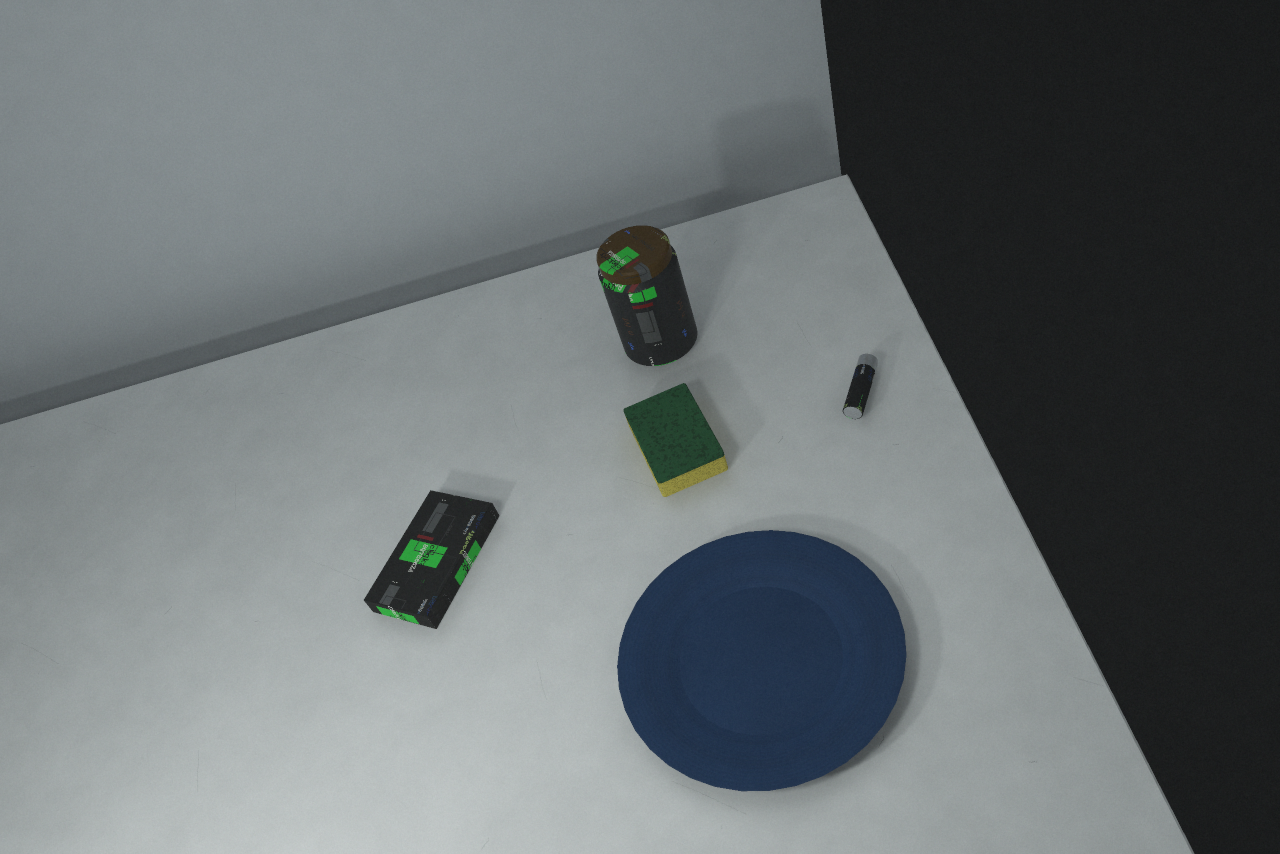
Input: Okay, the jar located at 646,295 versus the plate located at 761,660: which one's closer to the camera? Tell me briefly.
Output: The plate is in front.
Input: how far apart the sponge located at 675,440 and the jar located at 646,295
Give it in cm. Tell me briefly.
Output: Approximately 13.9 centimetres.
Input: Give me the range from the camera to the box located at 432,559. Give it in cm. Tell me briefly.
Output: It's roughly 94.6 centimetres from the lens.
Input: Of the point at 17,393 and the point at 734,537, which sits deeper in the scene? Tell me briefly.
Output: It would be the point at 17,393.
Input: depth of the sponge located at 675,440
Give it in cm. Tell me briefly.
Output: Depth: 96.2 centimetres.
